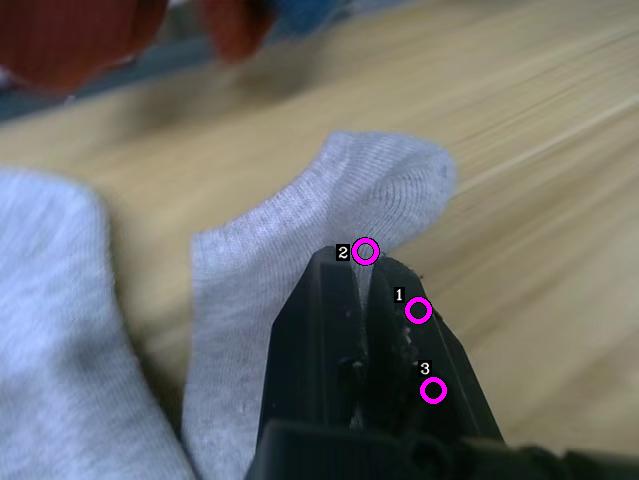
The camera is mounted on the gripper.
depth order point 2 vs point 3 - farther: point 2
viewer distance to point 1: 2.8 inches
